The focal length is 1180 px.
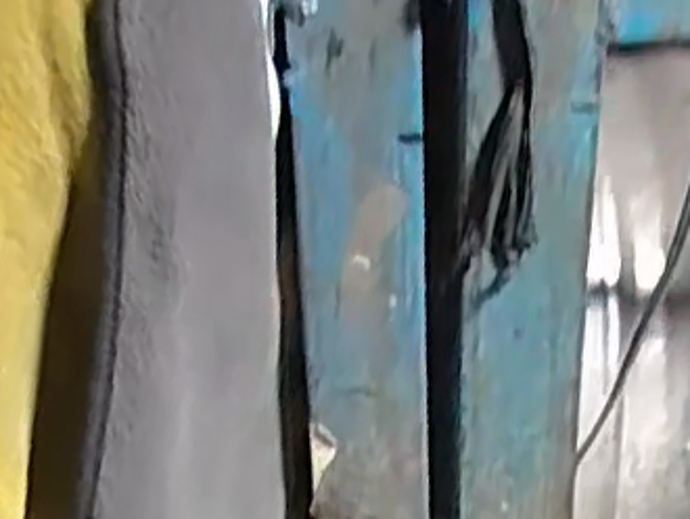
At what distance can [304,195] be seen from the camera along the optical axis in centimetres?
42.6

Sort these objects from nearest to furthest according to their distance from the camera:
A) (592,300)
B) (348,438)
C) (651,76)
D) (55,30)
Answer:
(55,30) → (348,438) → (592,300) → (651,76)

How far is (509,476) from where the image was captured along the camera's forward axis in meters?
0.465

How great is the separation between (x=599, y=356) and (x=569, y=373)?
17.8 centimetres

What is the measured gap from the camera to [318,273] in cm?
43.4

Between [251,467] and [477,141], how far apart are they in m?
0.150

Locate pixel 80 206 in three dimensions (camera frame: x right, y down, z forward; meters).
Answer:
(-0.094, -0.019, 0.417)

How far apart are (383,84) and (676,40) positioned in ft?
0.322

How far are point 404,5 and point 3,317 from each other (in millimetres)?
172

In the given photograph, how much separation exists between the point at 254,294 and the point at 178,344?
3.3cm

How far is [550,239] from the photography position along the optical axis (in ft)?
1.382

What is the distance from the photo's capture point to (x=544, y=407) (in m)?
0.453

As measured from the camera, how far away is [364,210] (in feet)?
1.409

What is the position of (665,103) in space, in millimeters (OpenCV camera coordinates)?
(179, -86, 678)

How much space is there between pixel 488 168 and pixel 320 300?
0.078 m

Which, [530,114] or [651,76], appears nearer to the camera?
[530,114]

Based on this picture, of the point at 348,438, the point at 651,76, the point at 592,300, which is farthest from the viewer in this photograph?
the point at 651,76

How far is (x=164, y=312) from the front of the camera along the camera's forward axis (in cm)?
38.8

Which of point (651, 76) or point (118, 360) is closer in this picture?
point (118, 360)

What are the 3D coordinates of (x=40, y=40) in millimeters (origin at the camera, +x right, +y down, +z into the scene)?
(-98, -70, 381)

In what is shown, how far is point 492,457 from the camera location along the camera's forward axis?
461 mm

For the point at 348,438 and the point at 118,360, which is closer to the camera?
the point at 118,360

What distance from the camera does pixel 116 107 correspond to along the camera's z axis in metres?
0.393
